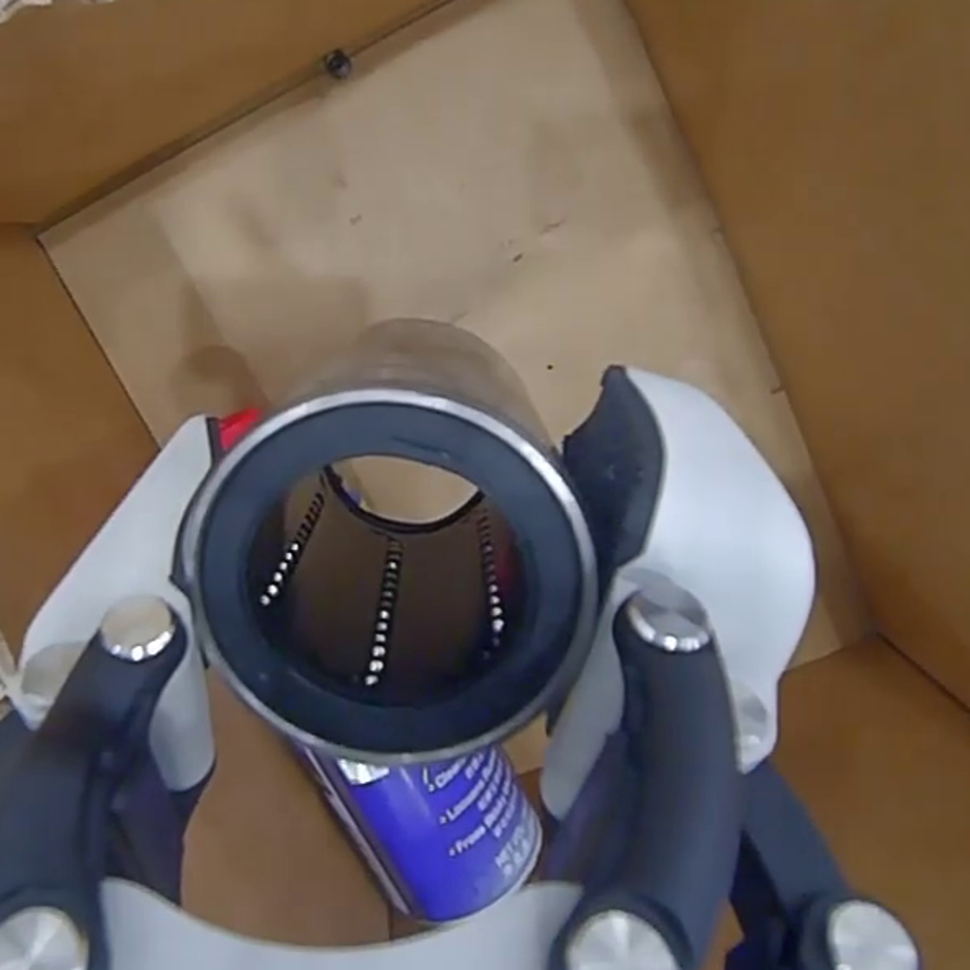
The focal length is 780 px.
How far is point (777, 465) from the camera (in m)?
0.30
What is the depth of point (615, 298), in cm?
28.2
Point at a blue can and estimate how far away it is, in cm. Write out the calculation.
Pixel: (434, 825)
Edges: (355, 847), (503, 754)
Size in the image = √((503 − 355)² + (847 − 754)²) = 175 px
True size ≈ 6.3 cm
Distance from the camera = focal length × true size ÷ size in the image = 780 × 6.3 ÷ 175 = 28.1 cm
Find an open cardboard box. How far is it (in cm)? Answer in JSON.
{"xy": [812, 254], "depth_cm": 22.3}
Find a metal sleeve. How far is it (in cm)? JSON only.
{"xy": [393, 709], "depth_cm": 9.8}
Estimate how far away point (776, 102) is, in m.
0.20
